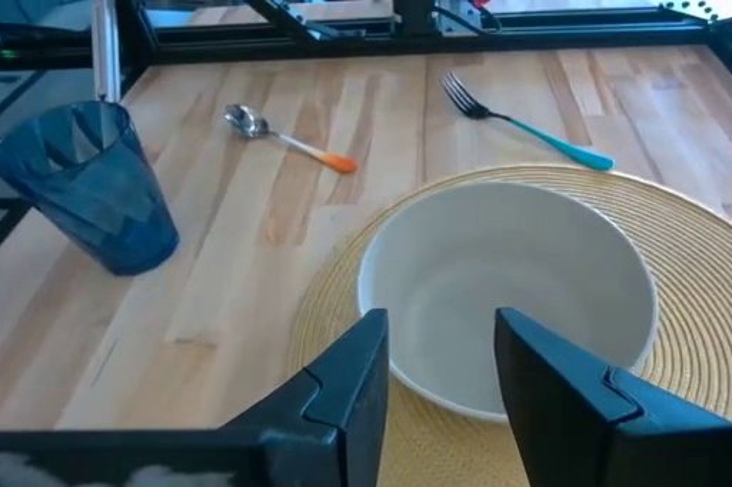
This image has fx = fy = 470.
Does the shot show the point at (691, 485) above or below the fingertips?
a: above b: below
b: below

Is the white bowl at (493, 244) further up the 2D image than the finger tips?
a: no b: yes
b: yes

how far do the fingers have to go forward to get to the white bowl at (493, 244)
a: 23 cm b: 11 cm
a: 23 cm

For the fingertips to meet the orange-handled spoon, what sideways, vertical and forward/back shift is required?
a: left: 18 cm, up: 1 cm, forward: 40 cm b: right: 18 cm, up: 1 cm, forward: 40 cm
a: left: 18 cm, up: 1 cm, forward: 40 cm

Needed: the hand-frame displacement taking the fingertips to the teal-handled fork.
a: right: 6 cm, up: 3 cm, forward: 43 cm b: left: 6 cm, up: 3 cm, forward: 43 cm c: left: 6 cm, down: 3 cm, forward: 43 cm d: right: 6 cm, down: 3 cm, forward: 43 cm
a: right: 6 cm, up: 3 cm, forward: 43 cm

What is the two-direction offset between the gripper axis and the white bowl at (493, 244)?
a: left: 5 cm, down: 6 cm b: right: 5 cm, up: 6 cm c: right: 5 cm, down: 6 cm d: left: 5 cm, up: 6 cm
c: right: 5 cm, down: 6 cm

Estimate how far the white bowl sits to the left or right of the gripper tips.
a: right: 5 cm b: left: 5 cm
a: right: 5 cm

